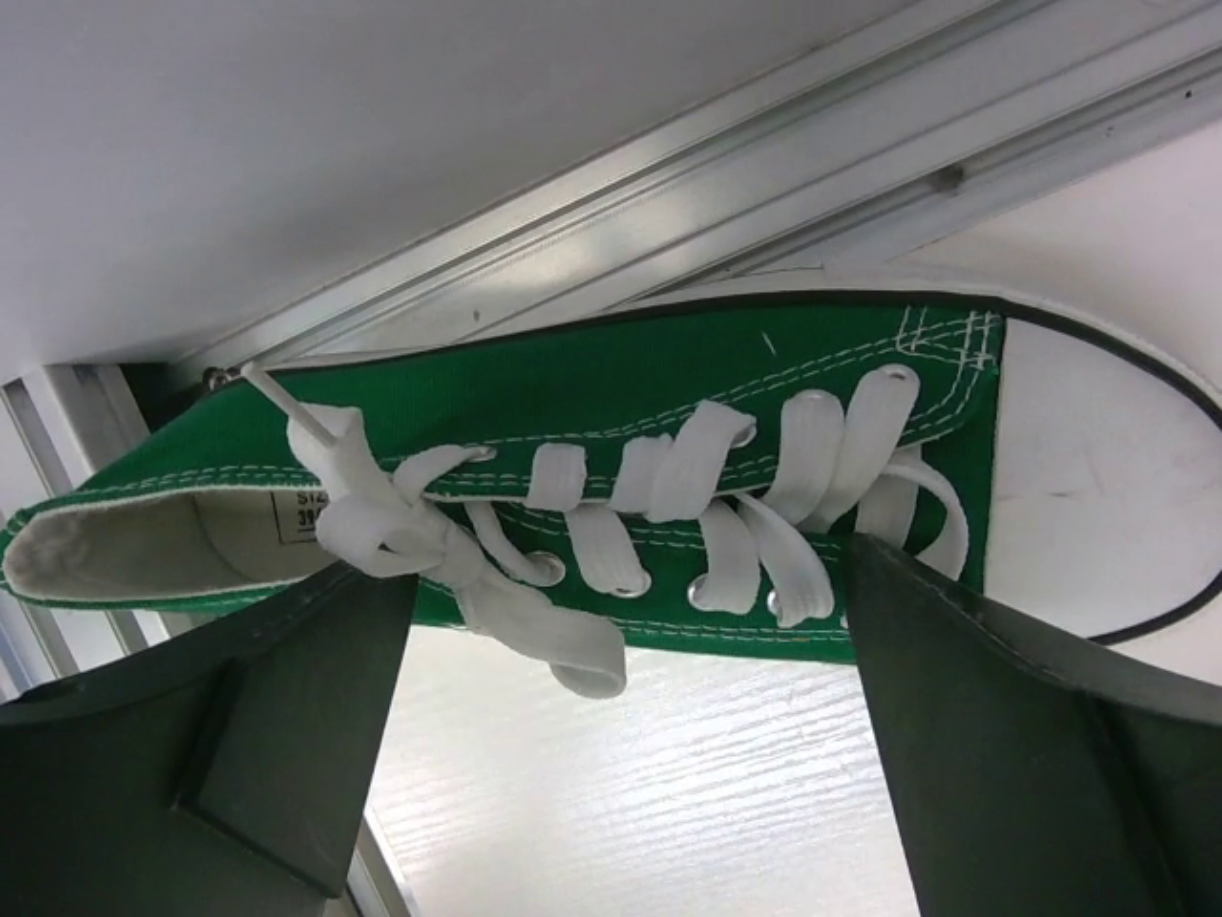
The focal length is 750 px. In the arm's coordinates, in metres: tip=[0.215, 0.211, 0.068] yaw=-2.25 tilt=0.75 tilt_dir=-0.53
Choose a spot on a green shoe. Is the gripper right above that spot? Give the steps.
Green shoe: at (655, 476)
Where the gripper would land: (625, 555)
Gap right in the image ≈ 0.007 m
Gap up in the image ≈ 0.018 m
Image right, in the arm's axes = (cos(yaw), sin(yaw)) = (cos(-2.25), sin(-2.25)) = (-0.628, -0.778)
Image up, in the arm's axes = (-sin(yaw), cos(yaw)) = (0.778, -0.628)
Move = gap right * image right + gap up * image up = 0.007 * (-0.628, -0.778) + 0.018 * (0.778, -0.628) = (0.010, -0.017) m
Target = tip + move = (0.215, 0.211) + (0.010, -0.017) = (0.225, 0.194) m
Distance to move = sqrt(0.010^2 + (-0.017)^2) = 0.01972 m
Lined up (within 0.02 m)? 0.01972 < 0.02, so yes
